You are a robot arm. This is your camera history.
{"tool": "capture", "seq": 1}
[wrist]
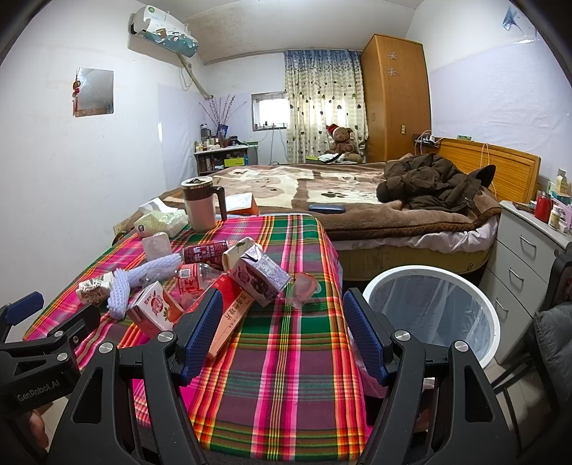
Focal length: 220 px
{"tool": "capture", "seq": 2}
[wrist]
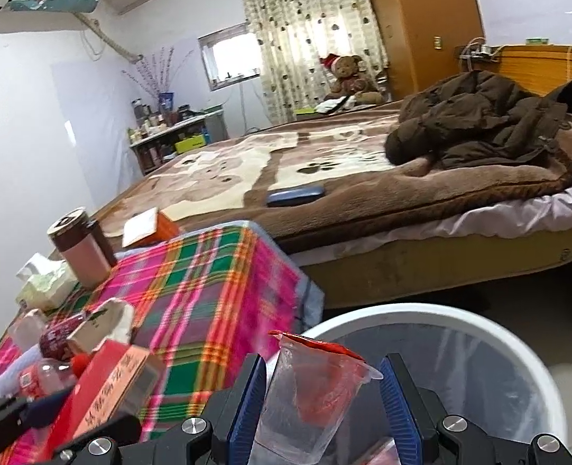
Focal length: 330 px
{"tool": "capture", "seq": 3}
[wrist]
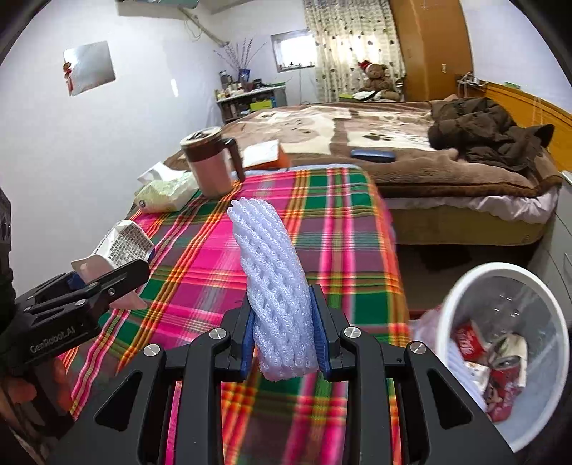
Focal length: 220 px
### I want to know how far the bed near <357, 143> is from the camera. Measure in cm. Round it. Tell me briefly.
Roughly 73 centimetres from the viewpoint.

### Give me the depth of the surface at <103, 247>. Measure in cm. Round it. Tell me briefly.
Its depth is about 13 centimetres.

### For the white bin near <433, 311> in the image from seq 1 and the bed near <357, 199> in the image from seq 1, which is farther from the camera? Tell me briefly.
My answer is the bed.

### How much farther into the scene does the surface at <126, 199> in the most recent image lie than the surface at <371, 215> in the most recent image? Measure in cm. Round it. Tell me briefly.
My estimate is 96 centimetres.

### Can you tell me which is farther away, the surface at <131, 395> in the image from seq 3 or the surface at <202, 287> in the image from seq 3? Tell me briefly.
The surface at <202, 287> in the image from seq 3 is the more distant one.

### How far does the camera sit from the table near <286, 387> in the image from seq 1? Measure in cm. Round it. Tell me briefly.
Close to 18 centimetres.

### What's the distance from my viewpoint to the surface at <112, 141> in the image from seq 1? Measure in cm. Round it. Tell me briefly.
Close to 119 centimetres.

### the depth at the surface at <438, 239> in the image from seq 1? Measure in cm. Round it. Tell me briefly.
Its depth is about 66 centimetres.

